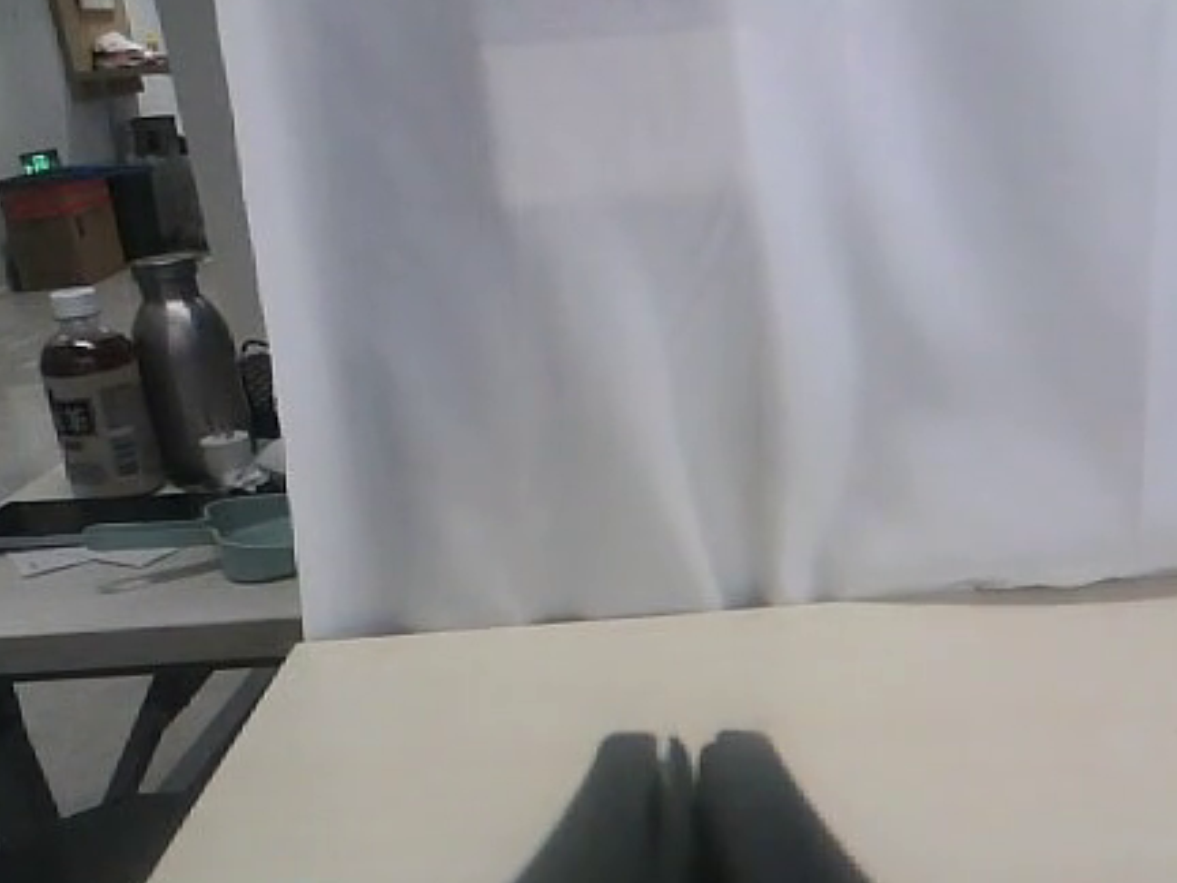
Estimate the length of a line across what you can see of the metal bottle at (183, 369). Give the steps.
Physical size: about 7.4 cm
Opposite edges: (142, 379), (235, 358)
Apparent size = sqrt((235 - 142)^2 + (379 - 358)^2) = 95 px
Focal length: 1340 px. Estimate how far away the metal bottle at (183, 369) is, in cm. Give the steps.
Depth = focal length * physical size / apparent size = 1340 * 7.4 / 95 = 104.4 cm
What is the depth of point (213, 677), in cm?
86.2
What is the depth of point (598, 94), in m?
0.640
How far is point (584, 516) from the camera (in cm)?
71.7
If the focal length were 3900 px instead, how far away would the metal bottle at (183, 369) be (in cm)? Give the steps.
Depth = focal length * physical size / apparent size = 3900 * 7.4 / 95 = 303.8 cm
